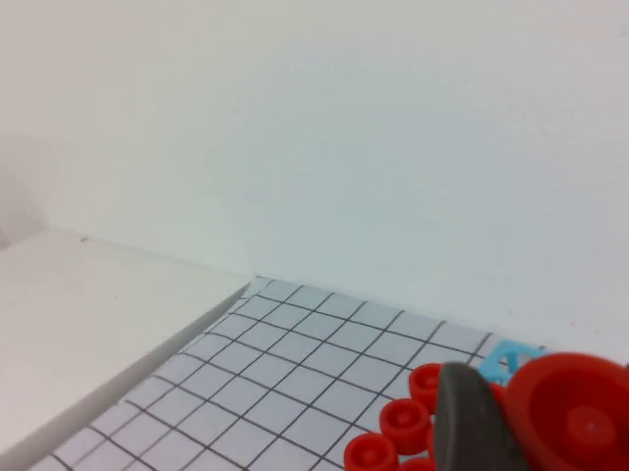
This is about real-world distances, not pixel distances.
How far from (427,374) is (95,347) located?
18.50 inches

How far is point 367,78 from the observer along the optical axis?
486 millimetres

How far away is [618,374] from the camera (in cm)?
10.8

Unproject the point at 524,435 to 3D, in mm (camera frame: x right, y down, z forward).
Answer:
(36, 32, 100)

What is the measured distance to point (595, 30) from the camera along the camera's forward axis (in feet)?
1.182

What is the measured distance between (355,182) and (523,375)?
1.465 feet

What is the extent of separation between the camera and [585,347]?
471 mm

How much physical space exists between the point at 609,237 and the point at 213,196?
0.445 metres

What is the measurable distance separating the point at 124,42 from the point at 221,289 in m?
0.313

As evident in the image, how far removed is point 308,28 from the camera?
502mm

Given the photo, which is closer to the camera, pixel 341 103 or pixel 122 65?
pixel 341 103

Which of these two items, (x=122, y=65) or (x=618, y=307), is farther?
(x=122, y=65)

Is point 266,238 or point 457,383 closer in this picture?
point 457,383

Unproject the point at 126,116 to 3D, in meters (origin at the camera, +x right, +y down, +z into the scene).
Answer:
(-0.229, -0.162, 0.757)

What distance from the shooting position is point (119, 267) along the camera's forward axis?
894 millimetres

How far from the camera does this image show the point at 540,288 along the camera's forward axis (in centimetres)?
47.3

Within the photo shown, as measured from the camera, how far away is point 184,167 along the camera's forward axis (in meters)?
0.728

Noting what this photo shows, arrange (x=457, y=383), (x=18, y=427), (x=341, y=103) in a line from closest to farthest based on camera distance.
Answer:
(x=457, y=383)
(x=341, y=103)
(x=18, y=427)

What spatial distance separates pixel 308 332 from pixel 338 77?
0.252 metres

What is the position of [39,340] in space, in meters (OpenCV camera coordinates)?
(-0.332, 0.120, 0.744)

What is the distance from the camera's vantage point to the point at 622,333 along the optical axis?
0.443 metres

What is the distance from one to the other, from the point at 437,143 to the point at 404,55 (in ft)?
0.239

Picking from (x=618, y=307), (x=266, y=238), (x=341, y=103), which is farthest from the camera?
(x=266, y=238)
